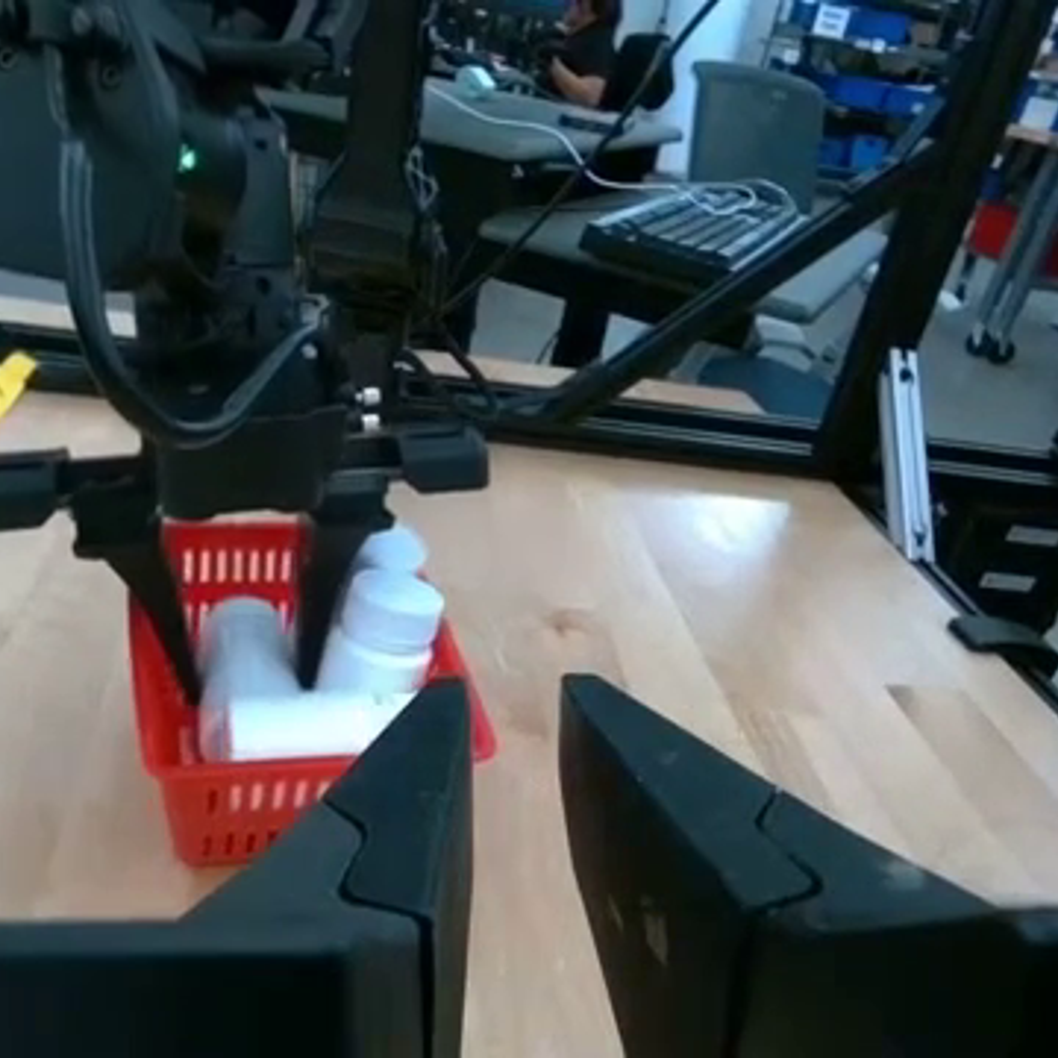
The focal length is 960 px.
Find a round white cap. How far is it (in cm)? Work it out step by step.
Pixel: (395, 603)
Endpoints: (347, 600), (439, 622)
Apparent size = sqrt((439 - 347)^2 + (622 - 600)^2) = 95 px
True size ≈ 3.5 cm
Distance = focal length * true size / apparent size = 960 * 3.5 / 95 = 35.4 cm
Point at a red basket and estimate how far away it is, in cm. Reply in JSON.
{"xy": [230, 803], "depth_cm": 31.2}
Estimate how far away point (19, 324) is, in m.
0.706
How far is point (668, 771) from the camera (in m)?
0.079
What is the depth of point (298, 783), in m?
0.317
